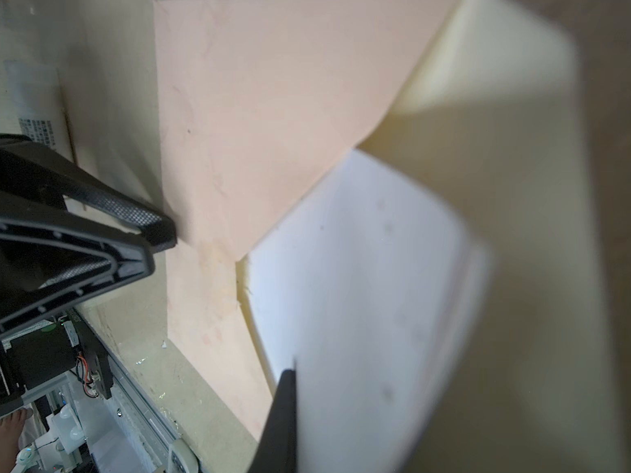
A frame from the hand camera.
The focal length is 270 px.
How far does the spot at pixel (403, 95) sit from the spot at pixel (303, 52)?
A: 7 millimeters B: 13 millimeters C: 26 millimeters
C
Is the gap between the camera and the spot at pixel (303, 52) smaller than 89 millimeters?
A: Yes B: No
A
Do you think the spot at pixel (242, 122) or the spot at pixel (183, 159) is closer to the camera?
A: the spot at pixel (183, 159) B: the spot at pixel (242, 122)
B
I'm trying to tell which is farther from the camera, the spot at pixel (237, 64) or the spot at pixel (403, 95).
A: the spot at pixel (237, 64) B: the spot at pixel (403, 95)
A
Along the viewing direction, how far away is the spot at pixel (35, 99)?
A: 19 millimeters B: 80 millimeters C: 164 millimeters D: 39 millimeters
C
Please verify whether the lens is less than 36 millimeters from the spot at pixel (222, 42).
A: No B: Yes
A
distance the spot at pixel (222, 42) and the spot at pixel (237, 64)
9 millimeters
What's the as-the-crow-flies distance from the spot at pixel (35, 99) to the spot at pixel (242, 122)?
A: 129 millimeters B: 187 millimeters
B
